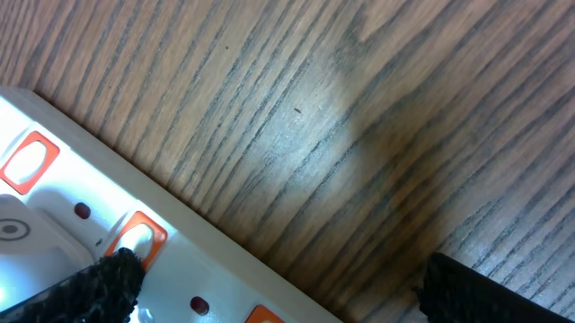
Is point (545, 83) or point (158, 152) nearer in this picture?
point (545, 83)

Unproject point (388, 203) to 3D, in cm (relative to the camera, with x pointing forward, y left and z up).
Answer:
(10.1, -3.6, -1.5)

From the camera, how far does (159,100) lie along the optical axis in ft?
0.391

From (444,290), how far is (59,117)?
0.158m

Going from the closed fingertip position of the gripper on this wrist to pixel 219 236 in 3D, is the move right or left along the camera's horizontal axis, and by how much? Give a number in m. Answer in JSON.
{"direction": "left", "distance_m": 0.025}

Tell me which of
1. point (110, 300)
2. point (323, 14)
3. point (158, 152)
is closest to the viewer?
point (110, 300)

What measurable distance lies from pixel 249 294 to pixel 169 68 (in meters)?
0.091

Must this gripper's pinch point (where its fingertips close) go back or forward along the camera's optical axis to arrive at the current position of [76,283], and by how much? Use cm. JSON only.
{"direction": "back", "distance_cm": 2.7}

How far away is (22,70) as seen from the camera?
0.443 ft

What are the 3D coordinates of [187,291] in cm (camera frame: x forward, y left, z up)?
(9.7, 3.3, -4.4)

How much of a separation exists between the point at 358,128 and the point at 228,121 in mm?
49

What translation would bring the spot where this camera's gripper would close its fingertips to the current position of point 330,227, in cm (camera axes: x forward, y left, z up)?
(1.2, -1.7, 1.0)

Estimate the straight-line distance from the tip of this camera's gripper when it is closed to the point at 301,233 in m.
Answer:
0.018

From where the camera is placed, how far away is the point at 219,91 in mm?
112

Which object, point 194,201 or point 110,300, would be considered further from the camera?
point 194,201

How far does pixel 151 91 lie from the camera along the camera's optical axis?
120mm

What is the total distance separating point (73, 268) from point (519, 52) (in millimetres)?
150

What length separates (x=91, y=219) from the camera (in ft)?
0.338

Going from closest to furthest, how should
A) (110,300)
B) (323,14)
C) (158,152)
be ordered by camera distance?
(110,300), (323,14), (158,152)

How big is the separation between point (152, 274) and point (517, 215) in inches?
4.79

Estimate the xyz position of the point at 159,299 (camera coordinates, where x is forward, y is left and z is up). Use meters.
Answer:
(0.097, 0.042, -0.047)

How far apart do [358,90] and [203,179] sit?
0.225ft

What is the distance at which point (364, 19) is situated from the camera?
3.83 inches

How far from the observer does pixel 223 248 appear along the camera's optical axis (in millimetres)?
107

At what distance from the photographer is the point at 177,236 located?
0.101 meters

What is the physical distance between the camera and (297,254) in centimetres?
11.1

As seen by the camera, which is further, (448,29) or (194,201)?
(194,201)
